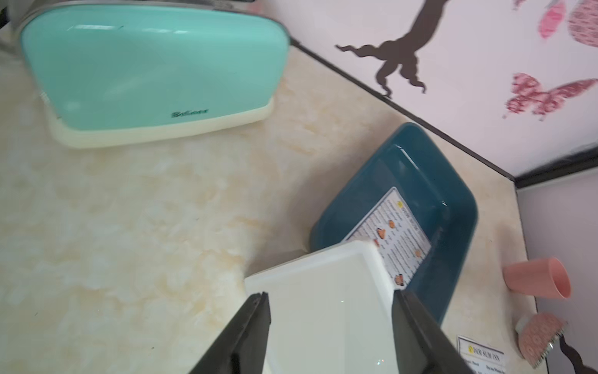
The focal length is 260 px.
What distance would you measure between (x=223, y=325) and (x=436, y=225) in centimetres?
44.8

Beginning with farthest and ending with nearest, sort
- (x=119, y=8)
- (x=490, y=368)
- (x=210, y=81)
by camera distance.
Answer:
(x=490, y=368)
(x=210, y=81)
(x=119, y=8)

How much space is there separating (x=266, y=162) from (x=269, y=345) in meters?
0.24

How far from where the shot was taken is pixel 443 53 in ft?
1.67

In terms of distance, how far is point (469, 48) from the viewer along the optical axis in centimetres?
48.5

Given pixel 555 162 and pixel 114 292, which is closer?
pixel 114 292

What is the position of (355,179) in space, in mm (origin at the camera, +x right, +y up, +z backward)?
(92, 13, -405)

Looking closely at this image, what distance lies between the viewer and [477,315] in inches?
20.68

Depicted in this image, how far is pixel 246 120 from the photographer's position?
0.41 metres

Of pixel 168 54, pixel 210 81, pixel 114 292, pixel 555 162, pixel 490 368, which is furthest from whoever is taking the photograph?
pixel 555 162

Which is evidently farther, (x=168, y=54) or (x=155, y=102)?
(x=155, y=102)

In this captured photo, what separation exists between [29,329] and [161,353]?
120 millimetres

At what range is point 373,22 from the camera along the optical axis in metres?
0.49

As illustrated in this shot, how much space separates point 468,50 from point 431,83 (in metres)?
0.10

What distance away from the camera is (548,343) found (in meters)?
0.48

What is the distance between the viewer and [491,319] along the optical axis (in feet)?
1.76

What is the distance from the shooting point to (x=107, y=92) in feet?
0.88

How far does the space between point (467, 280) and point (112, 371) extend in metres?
0.61

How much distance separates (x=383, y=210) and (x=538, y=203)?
63.2 cm

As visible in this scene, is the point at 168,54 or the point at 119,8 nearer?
the point at 119,8

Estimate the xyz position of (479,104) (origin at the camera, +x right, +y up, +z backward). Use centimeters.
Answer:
(46.5, 19.8, -59.7)

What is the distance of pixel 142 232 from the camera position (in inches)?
13.63

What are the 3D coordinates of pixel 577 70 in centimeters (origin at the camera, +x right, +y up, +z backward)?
(59.1, 23.0, -46.2)
